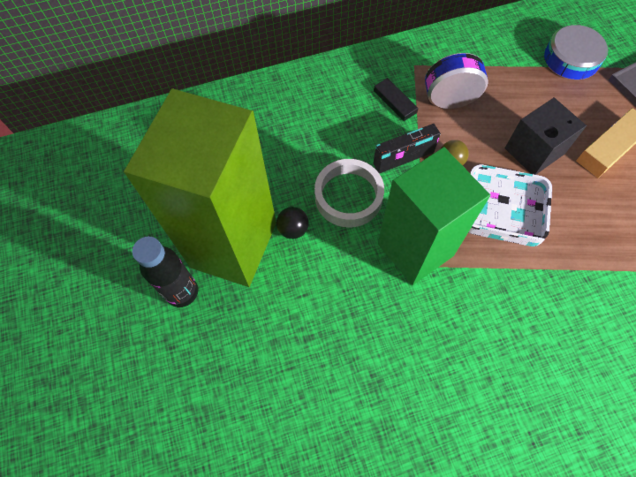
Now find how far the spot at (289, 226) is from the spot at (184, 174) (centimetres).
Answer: 22.3 cm
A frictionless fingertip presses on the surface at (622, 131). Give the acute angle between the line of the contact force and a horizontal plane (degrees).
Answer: 90 deg
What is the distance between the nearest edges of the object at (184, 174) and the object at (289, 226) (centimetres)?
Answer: 0.4 cm
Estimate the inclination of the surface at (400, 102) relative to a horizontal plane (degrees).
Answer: 0 deg
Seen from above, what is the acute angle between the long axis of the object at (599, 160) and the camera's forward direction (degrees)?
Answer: 51 deg
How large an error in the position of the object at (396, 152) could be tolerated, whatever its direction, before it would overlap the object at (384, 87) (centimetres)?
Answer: 4.8 cm
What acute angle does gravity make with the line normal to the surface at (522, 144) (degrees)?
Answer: 90 deg
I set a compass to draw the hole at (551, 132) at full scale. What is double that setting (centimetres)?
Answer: 1.9 cm
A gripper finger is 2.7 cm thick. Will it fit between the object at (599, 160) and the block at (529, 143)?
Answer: No
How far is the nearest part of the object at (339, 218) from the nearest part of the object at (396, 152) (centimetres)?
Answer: 1.0 cm
